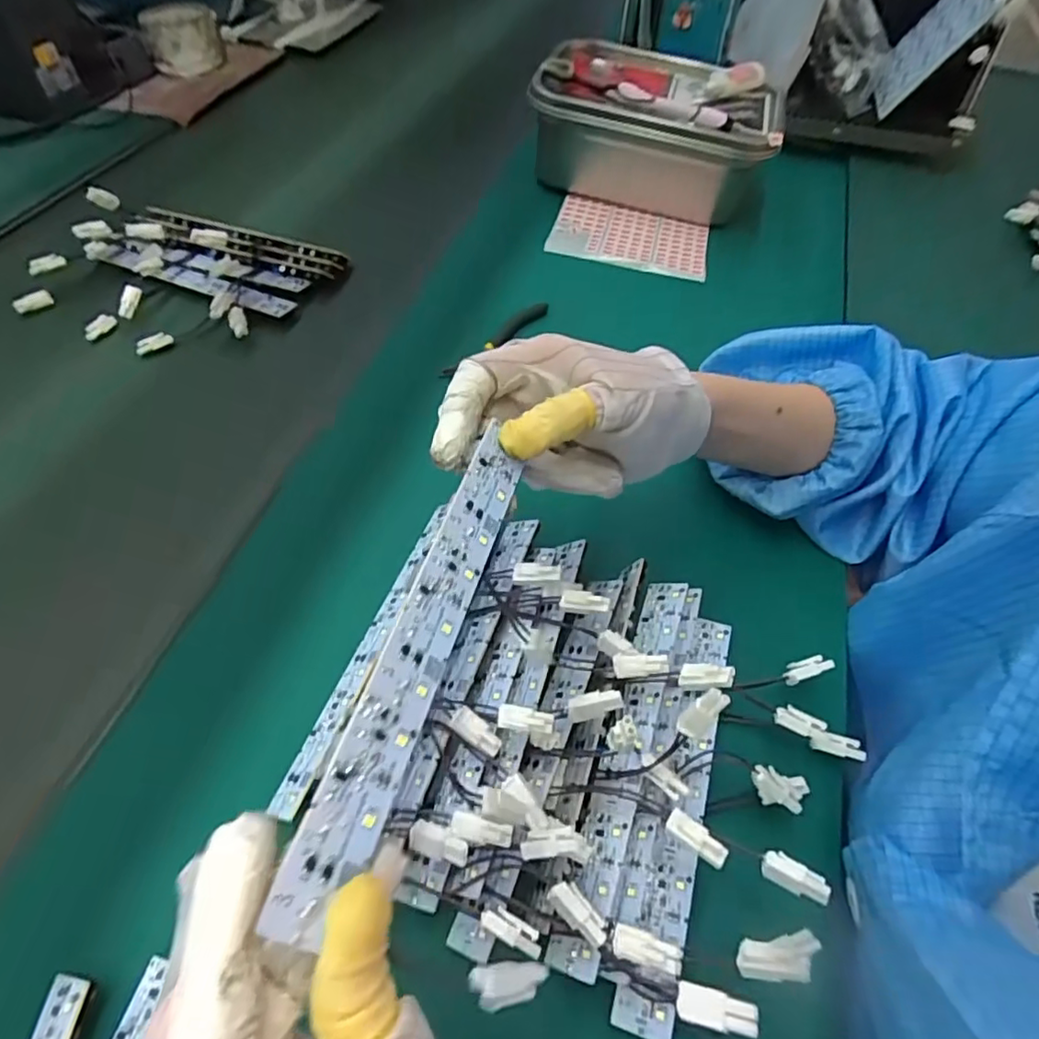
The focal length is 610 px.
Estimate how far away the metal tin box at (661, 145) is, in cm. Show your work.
Opposite edges: (528, 90), (779, 151)
Physical size ≈ 26.6 cm
Apparent size = √((779 − 528)² + (151 − 90)²) = 258 px
Distance from the camera = focal length × physical size ÷ apparent size = 610 × 26.6 ÷ 258 = 62.9 cm
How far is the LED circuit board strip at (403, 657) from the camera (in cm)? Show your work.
Opposite edges: (512, 459), (288, 942)
Physical size ≈ 18.2 cm
Apparent size = √((512 − 288)² + (942 − 459)²) = 532 px
Distance from the camera = focal length × physical size ÷ apparent size = 610 × 18.2 ÷ 532 = 20.9 cm
